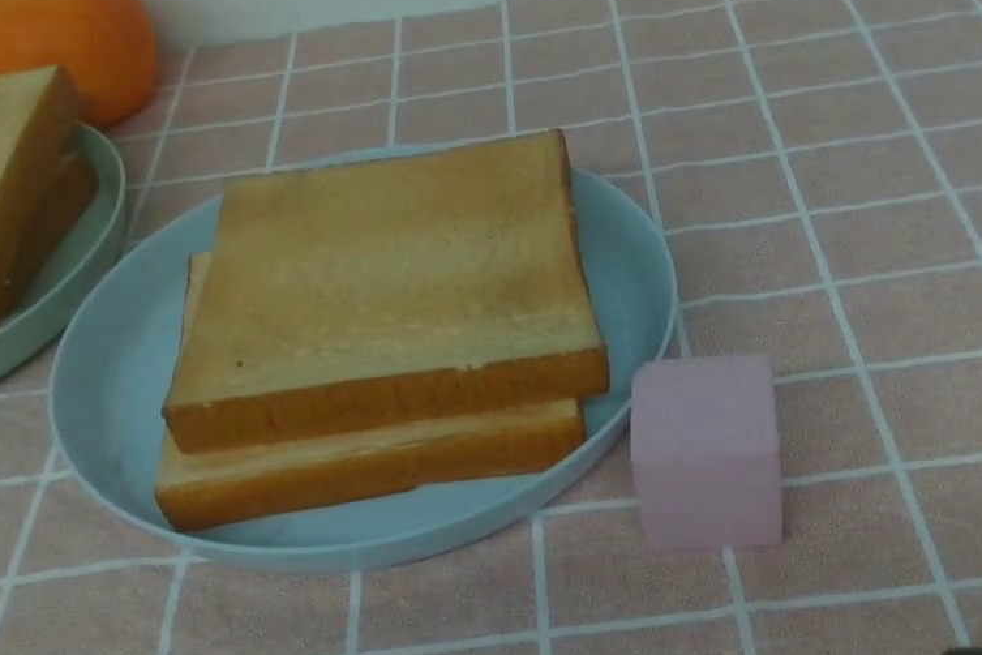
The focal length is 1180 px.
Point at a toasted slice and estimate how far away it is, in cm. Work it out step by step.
Location: (397, 303)
Opposite edges: (192, 321), (580, 262)
Size in the image = √((580 - 192)² + (321 - 262)²) = 392 px
Real size ≈ 12.4 cm
Depth = focal length · real size / size in the image = 1180 · 12.4 / 392 = 37.3 cm
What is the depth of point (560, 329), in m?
0.354
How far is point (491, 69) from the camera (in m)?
0.553
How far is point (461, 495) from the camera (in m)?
0.363
